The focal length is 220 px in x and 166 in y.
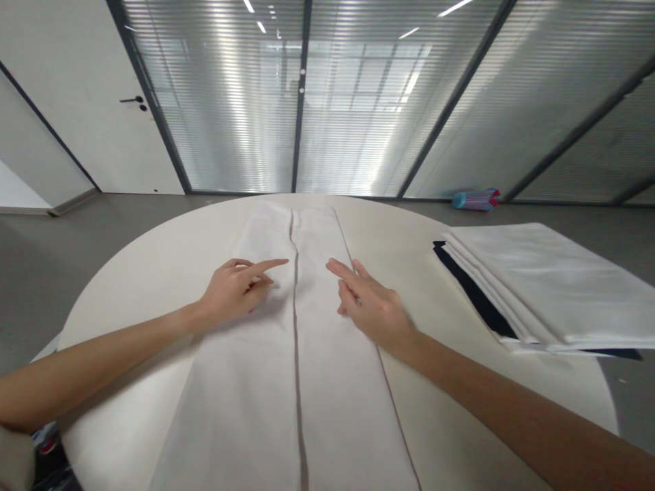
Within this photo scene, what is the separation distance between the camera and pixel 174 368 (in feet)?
0.75

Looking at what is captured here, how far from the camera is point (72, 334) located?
239mm

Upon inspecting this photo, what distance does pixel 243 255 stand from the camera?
0.41 meters

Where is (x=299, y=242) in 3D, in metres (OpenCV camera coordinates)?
(-0.062, -0.008, 0.463)

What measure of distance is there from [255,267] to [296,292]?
4.35 inches

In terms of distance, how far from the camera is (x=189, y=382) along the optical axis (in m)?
0.22

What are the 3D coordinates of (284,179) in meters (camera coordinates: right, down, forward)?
(-1.121, -2.242, 5.440)

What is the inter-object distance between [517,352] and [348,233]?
1.176 feet

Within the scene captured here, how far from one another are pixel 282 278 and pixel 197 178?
11.761ft

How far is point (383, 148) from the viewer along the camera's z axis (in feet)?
22.51

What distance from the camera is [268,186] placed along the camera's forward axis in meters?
5.89

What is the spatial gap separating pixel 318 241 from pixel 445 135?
2.37m

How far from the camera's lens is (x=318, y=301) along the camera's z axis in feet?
1.12

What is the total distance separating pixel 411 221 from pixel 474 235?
252mm

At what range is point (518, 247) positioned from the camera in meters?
0.37

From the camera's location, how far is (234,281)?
247mm

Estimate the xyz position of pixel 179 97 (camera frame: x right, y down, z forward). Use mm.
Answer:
(-2131, -2851, 2776)
